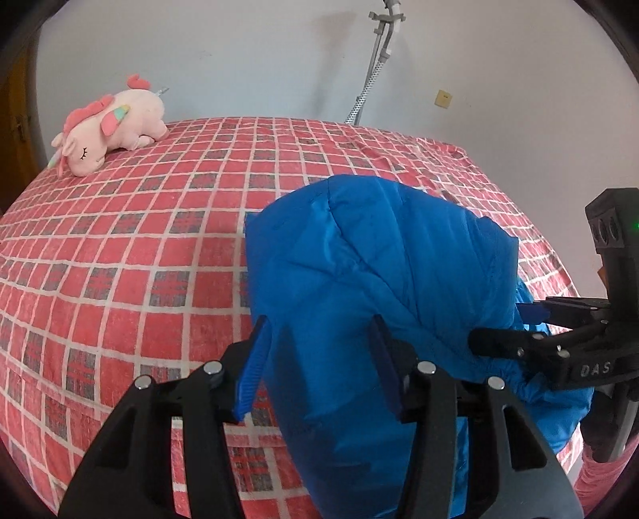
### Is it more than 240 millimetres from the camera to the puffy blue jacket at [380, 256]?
nope

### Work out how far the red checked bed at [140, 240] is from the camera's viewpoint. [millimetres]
238 millimetres

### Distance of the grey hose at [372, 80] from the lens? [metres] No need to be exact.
0.74 metres

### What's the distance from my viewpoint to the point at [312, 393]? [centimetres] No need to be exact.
11 centimetres

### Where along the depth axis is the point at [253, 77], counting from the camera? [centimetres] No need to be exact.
81 centimetres

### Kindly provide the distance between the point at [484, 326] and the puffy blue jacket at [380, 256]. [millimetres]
88 millimetres

